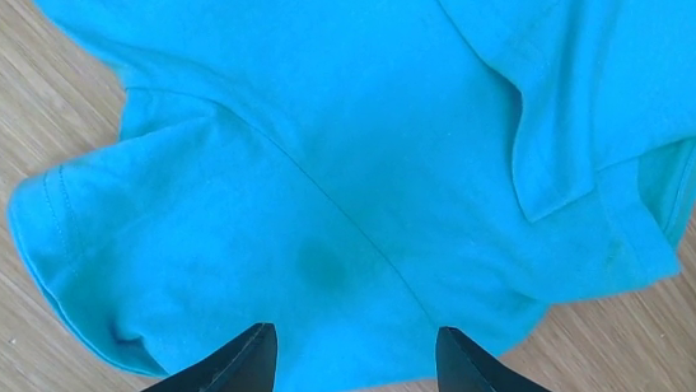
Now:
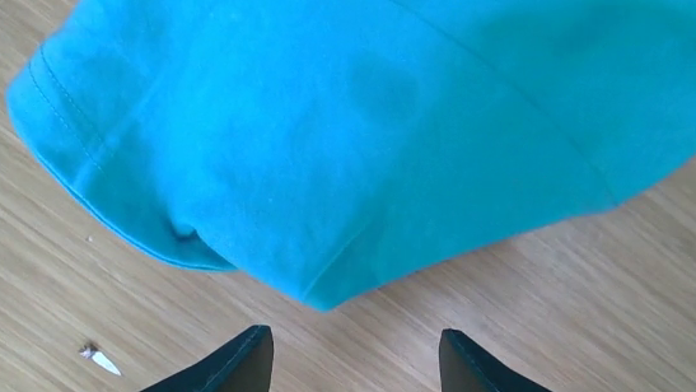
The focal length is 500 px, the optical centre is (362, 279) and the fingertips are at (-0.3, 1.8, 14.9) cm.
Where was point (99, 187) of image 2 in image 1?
[71, 290]
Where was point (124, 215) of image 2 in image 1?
[81, 315]
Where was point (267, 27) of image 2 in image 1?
[248, 202]
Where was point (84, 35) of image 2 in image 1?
[105, 173]
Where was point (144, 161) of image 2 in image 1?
[109, 271]
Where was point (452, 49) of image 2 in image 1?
[375, 255]
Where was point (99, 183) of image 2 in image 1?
[72, 286]
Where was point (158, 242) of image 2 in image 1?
[102, 342]
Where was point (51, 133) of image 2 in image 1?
[46, 240]
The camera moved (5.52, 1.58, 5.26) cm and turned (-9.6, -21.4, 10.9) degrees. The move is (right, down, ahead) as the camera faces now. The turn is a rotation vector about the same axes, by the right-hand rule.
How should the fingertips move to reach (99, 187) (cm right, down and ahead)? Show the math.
Same point in image 1: (71, 290)
Lens distortion: small
Corrected for the turn = (71, 290) rotated by (9.6, 21.4, -10.9) degrees = (282, 241)
Parallax in x = 282 − 99 = 183 px
Pixels from centre = 282 − 362 = -80 px
Depth = (focal length × move right − pixels from centre × move ahead) / parallax = (500 × 5.52 − (-80) × 5.26) / 183 = (2760 − (-420.8)) / 183 = 3180.8 / 183 = 17.4 cm
Right of the camera = (x − centre x) × depth / focal length = (99 − 362) × 17.4 / 500 = -9.2 cm
Down from the camera = (y − centre y) × depth / focal length = (187 − 279) × 17.4 / 500 = -3.2 cm
Offset = (right, down, depth) − fingertips = (-9.2, -3.2, 17.4) − (-0.3, 1.8, 14.9) = (-8.9, -5.0, 2.5) cm
Is that point where the fingertips would close? no
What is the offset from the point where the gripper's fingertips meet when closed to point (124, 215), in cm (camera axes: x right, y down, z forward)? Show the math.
Same point in image 1: (81, 315)
Lens distortion: small
Corrected for the turn = (81, 315) rotated by (9.6, 21.4, -10.9) degrees = (295, 261)
Parallax in x = 295 − 124 = 171 px
Pixels from centre = 295 − 362 = -67 px
Depth = (focal length × move right − pixels from centre × move ahead) / parallax = (500 × 5.52 − (-67) × 5.26) / 171 = (2760 − (-352.42)) / 171 = 3112.42 / 171 = 18.2 cm
Right of the camera = (x − centre x) × depth / focal length = (124 − 362) × 18.2 / 500 = -8.7 cm
Down from the camera = (y − centre y) × depth / focal length = (215 − 279) × 18.2 / 500 = -2.3 cm
Offset = (right, down, depth) − fingertips = (-8.7, -2.3, 18.2) − (-0.3, 1.8, 14.9) = (-8.4, -4.1, 3.3) cm
Is that point where the fingertips would close? no
